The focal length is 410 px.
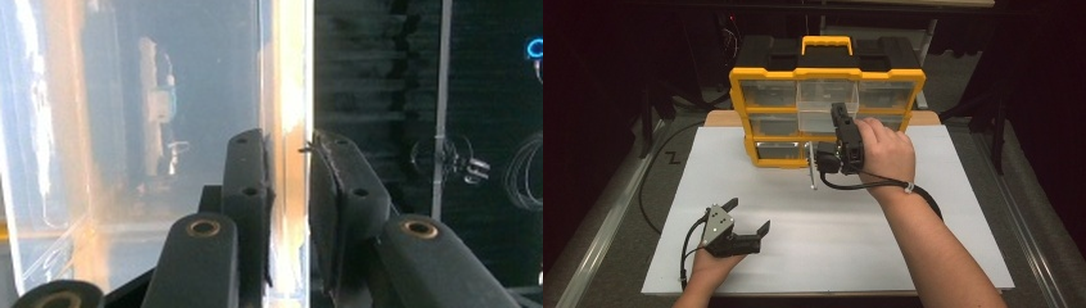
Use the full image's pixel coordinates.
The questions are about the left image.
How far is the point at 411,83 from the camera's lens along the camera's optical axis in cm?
206.6

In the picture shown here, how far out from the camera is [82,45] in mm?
181

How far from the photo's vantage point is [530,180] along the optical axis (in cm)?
128.3

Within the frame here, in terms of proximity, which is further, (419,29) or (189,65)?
(419,29)

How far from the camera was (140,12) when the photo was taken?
0.183 metres

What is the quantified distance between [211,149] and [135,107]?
1.62 inches

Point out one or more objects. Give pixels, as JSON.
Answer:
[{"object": "clear drawer", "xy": [138, 98]}]

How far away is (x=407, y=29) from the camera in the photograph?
2.042 m

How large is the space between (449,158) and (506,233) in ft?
1.972

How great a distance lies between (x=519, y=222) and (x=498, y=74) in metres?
0.811

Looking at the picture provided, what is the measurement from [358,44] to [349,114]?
1.119ft

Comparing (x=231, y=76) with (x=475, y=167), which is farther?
(x=475, y=167)

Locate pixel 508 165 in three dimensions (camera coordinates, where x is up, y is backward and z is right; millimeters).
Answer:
(-35, -1283, 722)

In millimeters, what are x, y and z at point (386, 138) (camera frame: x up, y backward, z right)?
(76, -2077, 573)

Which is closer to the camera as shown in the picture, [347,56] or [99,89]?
[99,89]

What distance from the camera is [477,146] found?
213.0 centimetres

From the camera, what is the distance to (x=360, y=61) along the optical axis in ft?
6.626

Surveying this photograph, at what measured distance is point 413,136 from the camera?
209.6 centimetres
